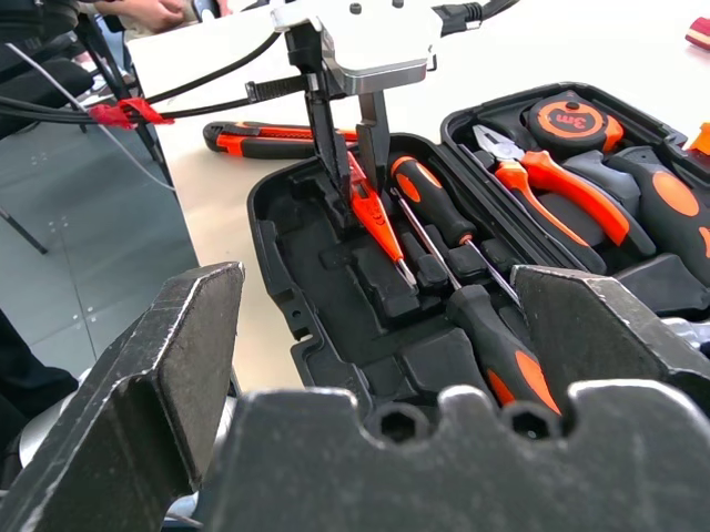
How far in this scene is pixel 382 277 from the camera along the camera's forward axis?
0.249 m

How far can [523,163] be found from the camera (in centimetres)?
29.7

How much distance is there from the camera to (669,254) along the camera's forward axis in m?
0.242

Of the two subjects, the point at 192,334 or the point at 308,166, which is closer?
the point at 192,334

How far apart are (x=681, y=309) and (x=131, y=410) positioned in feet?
0.837

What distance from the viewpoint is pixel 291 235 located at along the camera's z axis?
29.2 centimetres

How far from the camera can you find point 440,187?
0.938 ft

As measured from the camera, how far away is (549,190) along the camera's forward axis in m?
0.289

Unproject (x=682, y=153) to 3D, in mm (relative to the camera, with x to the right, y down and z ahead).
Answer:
(214, -72, 282)

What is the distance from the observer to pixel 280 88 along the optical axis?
0.806ft

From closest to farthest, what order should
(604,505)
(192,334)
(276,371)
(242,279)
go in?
(604,505), (192,334), (242,279), (276,371)

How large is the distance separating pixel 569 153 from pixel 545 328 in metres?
0.261

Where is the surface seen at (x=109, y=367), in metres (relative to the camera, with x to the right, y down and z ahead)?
(-0.033, 0.014, 0.059)

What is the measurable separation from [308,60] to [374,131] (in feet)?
0.172

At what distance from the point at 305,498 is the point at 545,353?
2.57 inches

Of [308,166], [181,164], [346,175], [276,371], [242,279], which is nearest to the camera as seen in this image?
[242,279]

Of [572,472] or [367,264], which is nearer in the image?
[572,472]

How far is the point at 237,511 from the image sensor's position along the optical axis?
0.040 metres

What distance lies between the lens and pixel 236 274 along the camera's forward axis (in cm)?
10.1

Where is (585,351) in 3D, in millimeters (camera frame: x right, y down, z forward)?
(40, 15, 74)

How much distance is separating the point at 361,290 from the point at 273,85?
0.126 m

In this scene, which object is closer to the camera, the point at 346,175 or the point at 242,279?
the point at 242,279

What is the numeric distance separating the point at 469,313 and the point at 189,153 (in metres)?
0.269
